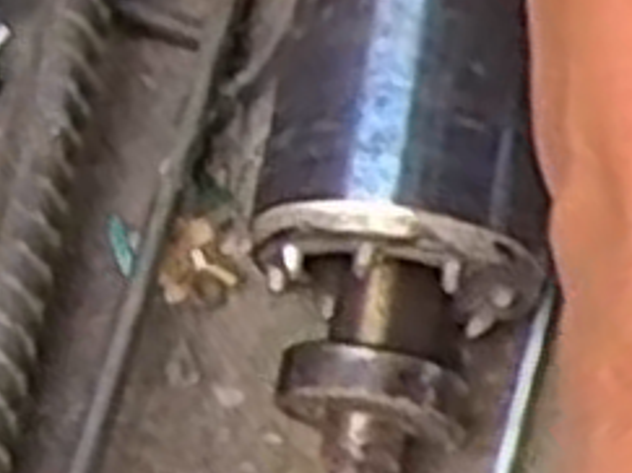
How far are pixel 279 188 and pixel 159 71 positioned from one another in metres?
0.11

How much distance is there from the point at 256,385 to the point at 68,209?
6.9 centimetres

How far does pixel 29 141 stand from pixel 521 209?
0.440 ft

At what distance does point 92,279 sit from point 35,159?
1.50 inches

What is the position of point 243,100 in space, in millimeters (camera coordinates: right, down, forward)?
(-21, -40, 524)

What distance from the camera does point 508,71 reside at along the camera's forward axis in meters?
0.43

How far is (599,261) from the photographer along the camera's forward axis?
22.3 centimetres

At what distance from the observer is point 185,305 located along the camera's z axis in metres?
0.49

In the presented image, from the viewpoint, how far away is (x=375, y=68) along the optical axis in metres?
0.44

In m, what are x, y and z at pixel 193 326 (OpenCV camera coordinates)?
(-0.033, 0.024, 0.488)

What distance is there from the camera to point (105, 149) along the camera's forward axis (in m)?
0.51

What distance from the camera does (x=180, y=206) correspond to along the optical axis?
49.9cm

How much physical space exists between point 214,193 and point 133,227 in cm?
2.5

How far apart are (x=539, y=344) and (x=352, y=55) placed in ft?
0.30

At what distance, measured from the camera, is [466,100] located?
430mm

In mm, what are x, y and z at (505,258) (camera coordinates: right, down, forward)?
(45, 5, 430)

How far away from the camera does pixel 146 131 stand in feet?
1.71

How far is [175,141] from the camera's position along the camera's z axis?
0.52 m
